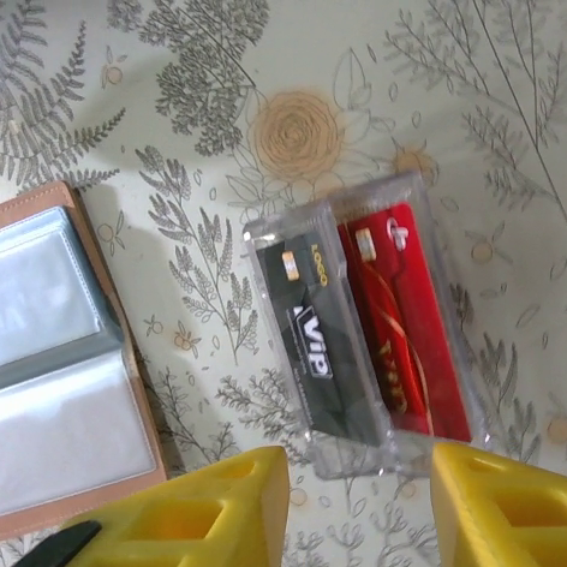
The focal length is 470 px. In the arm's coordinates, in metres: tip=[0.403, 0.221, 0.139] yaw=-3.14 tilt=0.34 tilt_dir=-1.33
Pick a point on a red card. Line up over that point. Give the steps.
Red card: pixel (405, 330)
Going straight down, the gripper lands at: (374, 364)
Offset right in the picture ~ 0.011 m
Offset up in the picture ~ 0.013 m
Picture right, in the arm's axes = (cos(yaw), sin(yaw)) = (cos(-3.14), sin(-3.14)) = (-1.000, -0.002)
Picture up, in the arm's axes = (-sin(yaw), cos(yaw)) = (0.002, -1.000)
Move = offset right * picture right + offset up * picture up = 0.011 * (-1.000, -0.002) + 0.013 * (0.002, -1.000) = (-0.011, -0.013) m
Target = tip + move = (0.403, 0.221) + (-0.011, -0.013) = (0.392, 0.208) m
Length of the move = sqrt((-0.011)**2 + (-0.013)**2) = 0.017 m
Lined up already (within 0.02 m)? 0.017 < 0.02, so yes
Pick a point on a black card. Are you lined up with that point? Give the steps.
Black card: pixel (306, 336)
Going straight down, the gripper lands at: (374, 364)
Offset right in the picture ~ -0.028 m
Offset up in the picture ~ 0.006 m
Picture right, in the arm's axes = (cos(yaw), sin(yaw)) = (cos(-3.14), sin(-3.14)) = (-1.000, -0.002)
Picture up, in the arm's axes = (-sin(yaw), cos(yaw)) = (0.002, -1.000)
Move = offset right * picture right + offset up * picture up = -0.028 * (-1.000, -0.002) + 0.006 * (0.002, -1.000) = (0.028, -0.006) m
Target = tip + move = (0.403, 0.221) + (0.028, -0.006) = (0.431, 0.215) m
Length of the move = sqrt(0.028**2 + (-0.006)**2) = 0.029 m
Lined up (within 0.02 m)? 0.029 >= 0.02, so no
